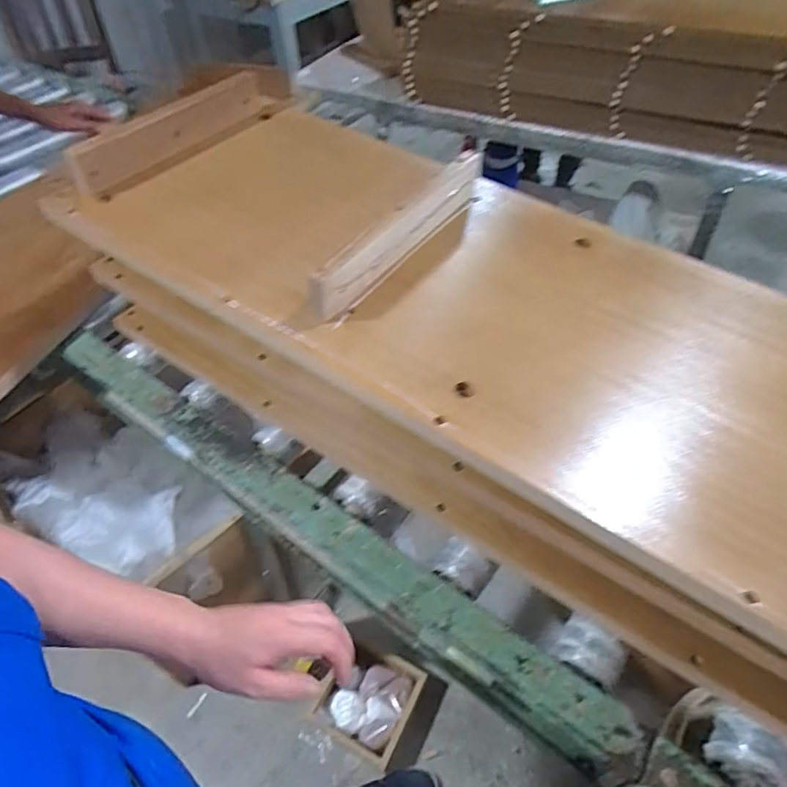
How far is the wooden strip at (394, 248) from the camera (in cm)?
62.3
